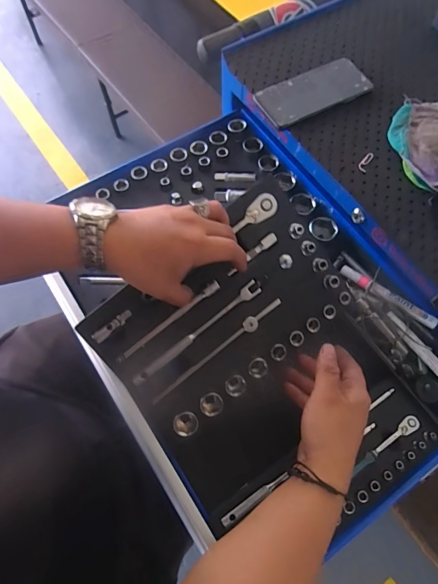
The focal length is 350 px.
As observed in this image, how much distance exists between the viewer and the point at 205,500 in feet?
1.249

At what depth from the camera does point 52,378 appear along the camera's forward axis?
489 mm

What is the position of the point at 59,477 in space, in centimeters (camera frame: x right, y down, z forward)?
(-18.0, 21.2, 38.8)

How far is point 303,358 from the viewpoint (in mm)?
427

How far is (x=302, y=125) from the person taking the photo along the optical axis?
51.4 centimetres

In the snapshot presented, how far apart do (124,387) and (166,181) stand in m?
0.326

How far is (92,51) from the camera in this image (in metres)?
1.611

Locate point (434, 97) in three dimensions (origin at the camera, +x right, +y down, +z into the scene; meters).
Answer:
(0.314, -0.277, 0.531)

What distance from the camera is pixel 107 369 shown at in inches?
16.12

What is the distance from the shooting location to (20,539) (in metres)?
0.317

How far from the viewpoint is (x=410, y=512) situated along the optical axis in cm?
120.9

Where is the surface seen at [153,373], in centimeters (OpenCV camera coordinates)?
(-7.8, 10.1, 41.6)

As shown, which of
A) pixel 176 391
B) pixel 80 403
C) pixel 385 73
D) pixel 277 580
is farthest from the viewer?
pixel 385 73

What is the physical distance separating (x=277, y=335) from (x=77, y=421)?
28.1 cm

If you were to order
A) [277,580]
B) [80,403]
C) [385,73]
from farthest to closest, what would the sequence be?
1. [385,73]
2. [80,403]
3. [277,580]

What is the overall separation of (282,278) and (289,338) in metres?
0.075

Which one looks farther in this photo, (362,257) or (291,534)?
(362,257)

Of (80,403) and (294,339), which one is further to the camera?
(80,403)

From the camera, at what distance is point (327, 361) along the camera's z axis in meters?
0.356

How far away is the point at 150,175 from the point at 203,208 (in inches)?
9.56

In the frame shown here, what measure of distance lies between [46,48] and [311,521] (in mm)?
2873

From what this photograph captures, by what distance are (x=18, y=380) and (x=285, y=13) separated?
2.428ft

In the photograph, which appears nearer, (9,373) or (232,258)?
(232,258)
